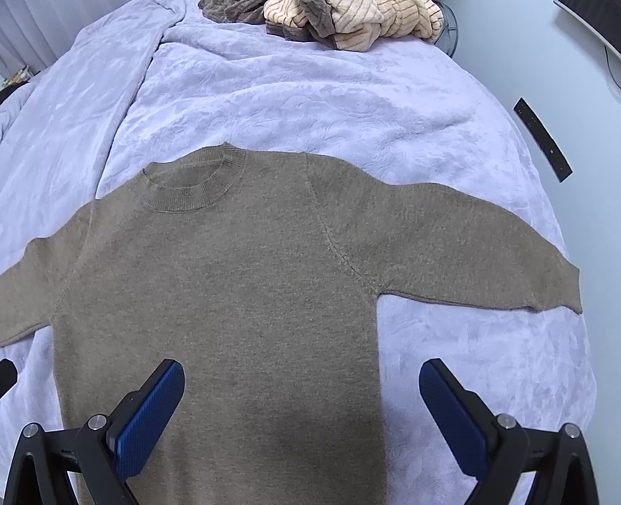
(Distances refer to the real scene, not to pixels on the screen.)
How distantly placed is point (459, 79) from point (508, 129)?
0.499 ft

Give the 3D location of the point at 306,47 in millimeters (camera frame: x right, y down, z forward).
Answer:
(-4, -431, 468)

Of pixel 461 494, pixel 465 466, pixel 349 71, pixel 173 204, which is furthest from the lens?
pixel 349 71

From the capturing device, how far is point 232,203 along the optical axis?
334mm

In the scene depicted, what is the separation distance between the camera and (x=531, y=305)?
0.269 m

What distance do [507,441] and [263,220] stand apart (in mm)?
308

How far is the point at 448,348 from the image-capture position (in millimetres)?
263

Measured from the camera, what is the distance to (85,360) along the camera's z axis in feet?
0.808

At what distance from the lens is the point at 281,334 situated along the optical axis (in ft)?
0.897

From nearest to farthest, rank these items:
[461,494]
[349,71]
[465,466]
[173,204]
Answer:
[465,466]
[461,494]
[173,204]
[349,71]

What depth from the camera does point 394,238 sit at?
307 mm

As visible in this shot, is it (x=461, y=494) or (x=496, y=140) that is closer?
(x=461, y=494)

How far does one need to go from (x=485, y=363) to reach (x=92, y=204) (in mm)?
570

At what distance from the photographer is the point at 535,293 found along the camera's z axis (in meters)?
0.273

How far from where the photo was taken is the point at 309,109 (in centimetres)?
36.9

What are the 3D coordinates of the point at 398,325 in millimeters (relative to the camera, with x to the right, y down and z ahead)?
(95, 75, 279)

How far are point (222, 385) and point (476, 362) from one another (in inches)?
10.90

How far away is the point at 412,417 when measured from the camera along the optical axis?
0.773ft

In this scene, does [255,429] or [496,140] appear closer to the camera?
[255,429]

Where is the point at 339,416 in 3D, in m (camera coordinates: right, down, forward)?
(0.030, 0.158, 0.238)

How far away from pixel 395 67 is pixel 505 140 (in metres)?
0.248

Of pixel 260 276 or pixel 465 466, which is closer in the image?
pixel 465 466

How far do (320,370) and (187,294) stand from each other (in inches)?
6.57
